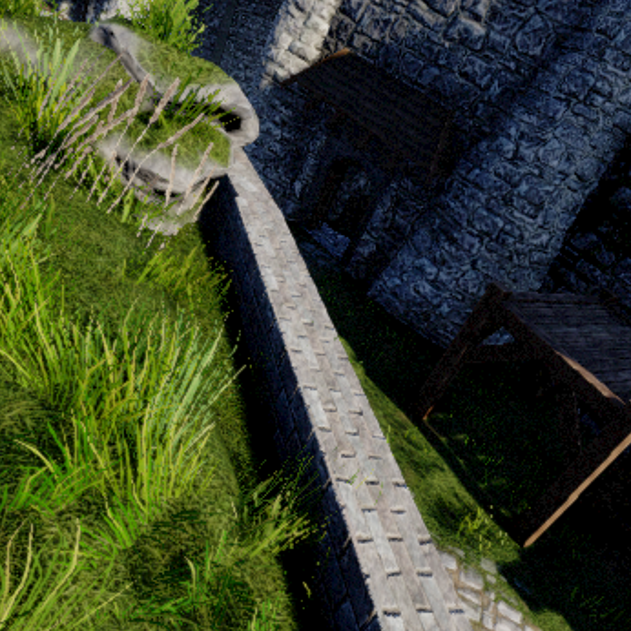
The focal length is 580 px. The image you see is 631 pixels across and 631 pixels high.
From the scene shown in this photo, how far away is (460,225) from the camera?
14.1 metres

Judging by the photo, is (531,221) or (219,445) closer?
(219,445)

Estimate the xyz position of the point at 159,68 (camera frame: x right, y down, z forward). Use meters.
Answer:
(-1.63, -2.57, 6.00)

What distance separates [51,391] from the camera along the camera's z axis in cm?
273

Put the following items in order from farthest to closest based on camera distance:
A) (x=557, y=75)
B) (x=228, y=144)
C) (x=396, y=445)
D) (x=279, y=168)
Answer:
(x=279, y=168), (x=557, y=75), (x=396, y=445), (x=228, y=144)

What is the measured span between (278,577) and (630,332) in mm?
10986

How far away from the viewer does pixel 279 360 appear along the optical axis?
4.18 m

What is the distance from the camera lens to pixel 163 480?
2.83 m

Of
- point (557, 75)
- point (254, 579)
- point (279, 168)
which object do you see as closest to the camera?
point (254, 579)

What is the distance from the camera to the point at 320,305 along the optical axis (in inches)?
189

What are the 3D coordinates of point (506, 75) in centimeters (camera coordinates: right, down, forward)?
(442, -559, 1383)

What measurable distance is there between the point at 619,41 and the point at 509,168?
10.1ft

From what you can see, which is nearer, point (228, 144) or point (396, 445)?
point (228, 144)

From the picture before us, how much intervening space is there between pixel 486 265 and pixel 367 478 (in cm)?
1143

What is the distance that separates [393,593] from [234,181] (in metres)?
4.63

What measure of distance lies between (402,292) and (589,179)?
497 cm

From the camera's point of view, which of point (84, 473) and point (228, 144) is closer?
point (84, 473)

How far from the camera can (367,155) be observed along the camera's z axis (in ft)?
55.4

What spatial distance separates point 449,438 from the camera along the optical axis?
11701 millimetres

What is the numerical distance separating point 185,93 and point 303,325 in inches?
123

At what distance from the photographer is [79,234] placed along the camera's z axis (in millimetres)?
4211

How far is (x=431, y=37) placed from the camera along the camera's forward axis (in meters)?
15.1

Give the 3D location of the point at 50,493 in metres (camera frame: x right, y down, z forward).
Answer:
(-1.15, 0.77, 2.46)
